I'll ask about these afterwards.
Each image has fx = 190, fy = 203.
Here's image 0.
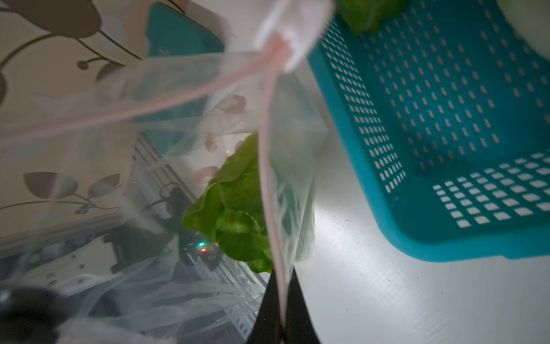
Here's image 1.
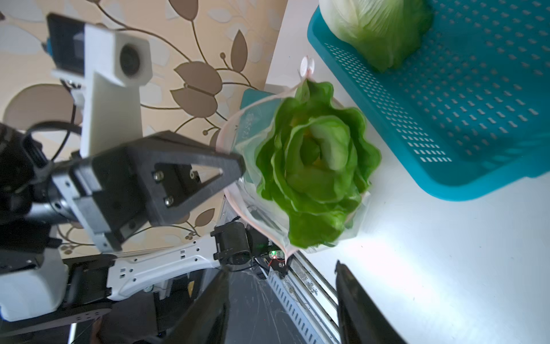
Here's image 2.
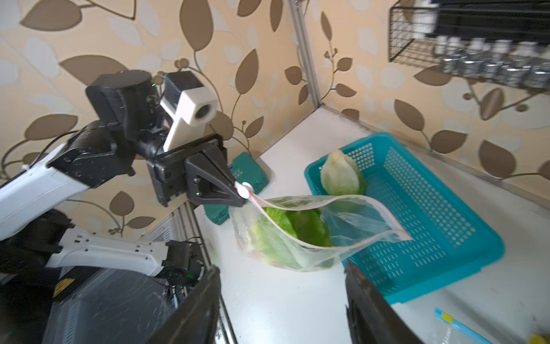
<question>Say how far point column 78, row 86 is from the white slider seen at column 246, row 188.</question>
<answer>60.3cm</answer>
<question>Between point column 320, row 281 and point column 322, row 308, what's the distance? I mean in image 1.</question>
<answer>4.8cm</answer>
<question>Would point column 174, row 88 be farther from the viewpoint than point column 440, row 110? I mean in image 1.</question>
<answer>yes</answer>
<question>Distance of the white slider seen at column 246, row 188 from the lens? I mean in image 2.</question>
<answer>23.0cm</answer>
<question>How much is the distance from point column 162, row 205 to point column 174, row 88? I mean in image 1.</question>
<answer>51.8cm</answer>
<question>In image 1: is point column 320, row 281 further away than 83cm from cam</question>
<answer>no</answer>
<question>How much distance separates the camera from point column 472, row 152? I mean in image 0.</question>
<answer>20.2cm</answer>
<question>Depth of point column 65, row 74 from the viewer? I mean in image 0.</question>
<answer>39.2cm</answer>
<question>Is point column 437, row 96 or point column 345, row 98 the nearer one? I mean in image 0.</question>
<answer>point column 345, row 98</answer>
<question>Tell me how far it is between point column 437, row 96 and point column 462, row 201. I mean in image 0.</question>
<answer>11.2cm</answer>
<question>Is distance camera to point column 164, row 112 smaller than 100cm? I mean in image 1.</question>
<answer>yes</answer>
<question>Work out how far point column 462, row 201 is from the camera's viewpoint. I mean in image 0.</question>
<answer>16.6cm</answer>
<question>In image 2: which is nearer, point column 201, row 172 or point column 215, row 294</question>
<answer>point column 215, row 294</answer>
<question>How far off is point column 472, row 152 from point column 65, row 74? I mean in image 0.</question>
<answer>68.8cm</answer>
